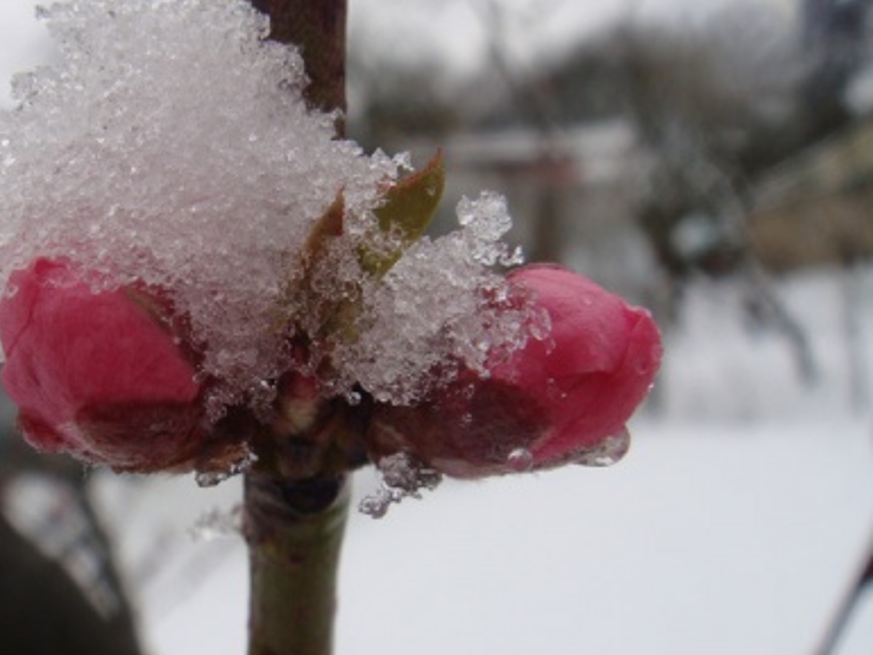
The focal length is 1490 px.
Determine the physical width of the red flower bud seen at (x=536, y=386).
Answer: 0.009m.
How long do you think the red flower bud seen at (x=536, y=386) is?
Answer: 0.015m.
